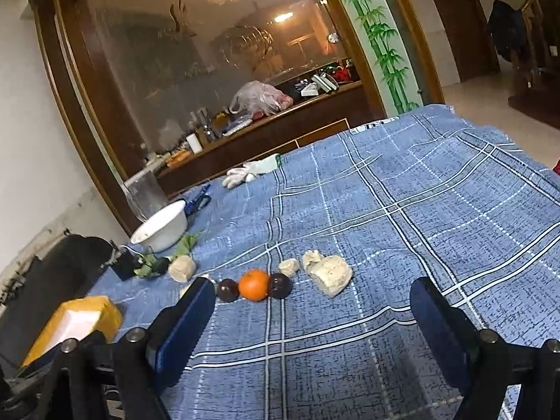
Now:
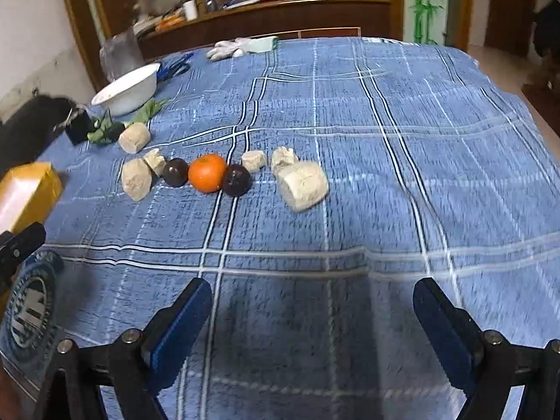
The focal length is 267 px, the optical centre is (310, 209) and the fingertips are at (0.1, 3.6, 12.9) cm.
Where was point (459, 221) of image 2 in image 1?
[463, 257]
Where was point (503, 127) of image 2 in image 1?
[483, 161]
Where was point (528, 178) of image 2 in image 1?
[515, 194]
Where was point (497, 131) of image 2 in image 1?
[479, 168]
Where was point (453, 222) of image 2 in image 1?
[458, 261]
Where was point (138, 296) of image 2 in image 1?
[217, 389]
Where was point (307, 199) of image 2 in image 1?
[338, 284]
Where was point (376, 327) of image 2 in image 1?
[413, 359]
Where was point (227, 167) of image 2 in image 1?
[269, 277]
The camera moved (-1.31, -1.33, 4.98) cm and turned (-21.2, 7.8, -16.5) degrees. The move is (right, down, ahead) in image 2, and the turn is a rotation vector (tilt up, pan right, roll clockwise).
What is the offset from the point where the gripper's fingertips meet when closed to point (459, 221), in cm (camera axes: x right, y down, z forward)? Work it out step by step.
Same point in image 1: (463, 257)
Lens distortion: significant, but it mostly cancels in the depth
With the camera's turn undone = (463, 257) rotated by (21.2, -7.8, 16.5) degrees = (411, 192)
Disparity in x = 411 - 459 = -48 px
Pixels from centre = 411 - 310 = 101 px
Depth = (focal length * move right - pixels from centre * move ahead) / disparity = (267 * (-1.31) - 101 * 4.98) / (-48) = (-349.77 - 502.98) / (-48) = -852.75 / (-48) = 17.8 cm
Right of the camera ~ 11.2 cm
Down from the camera ~ 0.9 cm
From the fingertips = (right, down, depth) - fingertips = (11.2, 0.9, 17.8) - (0.1, 3.6, 12.9) = (11.1, -2.7, 4.9) cm
Would the fingertips close on that exact spot? no
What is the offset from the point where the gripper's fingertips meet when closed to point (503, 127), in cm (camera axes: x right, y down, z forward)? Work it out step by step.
Same point in image 1: (483, 161)
Lens distortion: too large to triangulate
Depth by eye ~ 22.9 cm
Right of the camera ~ 21.4 cm
Down from the camera ~ -9.1 cm
From the fingertips = (right, down, depth) - fingertips = (21.4, -9.1, 22.9) - (0.1, 3.6, 12.9) = (21.3, -12.7, 10.0) cm
Would the fingertips close on that exact spot? no
